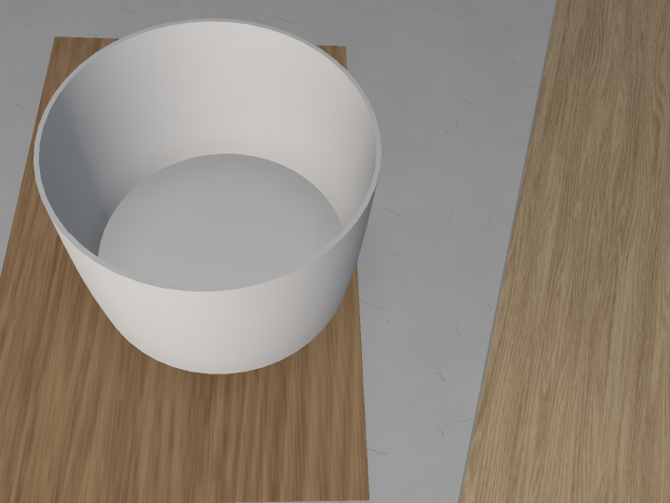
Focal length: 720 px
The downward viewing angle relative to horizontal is 60°.
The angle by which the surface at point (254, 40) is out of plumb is 0°.
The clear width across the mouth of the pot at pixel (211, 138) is 23.1 cm.
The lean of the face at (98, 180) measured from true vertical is 3°.
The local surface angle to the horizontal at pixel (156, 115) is 87°.
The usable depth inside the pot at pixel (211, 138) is 15.8 cm.
